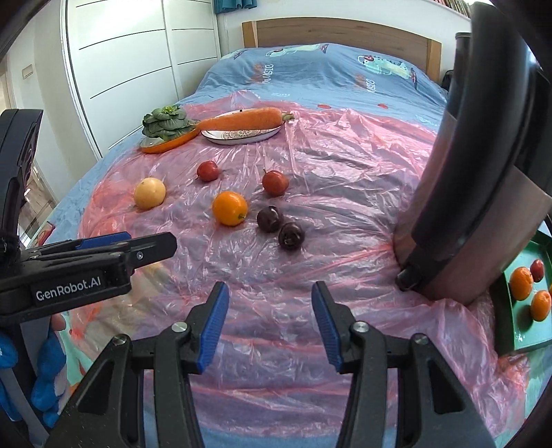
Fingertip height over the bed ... 5.1 centimetres
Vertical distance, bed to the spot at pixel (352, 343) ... 8.8 centimetres
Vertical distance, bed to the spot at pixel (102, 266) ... 11.3 centimetres
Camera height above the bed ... 17.2 centimetres
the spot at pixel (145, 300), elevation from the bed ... 0.0 centimetres
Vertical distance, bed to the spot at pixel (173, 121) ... 4.3 centimetres
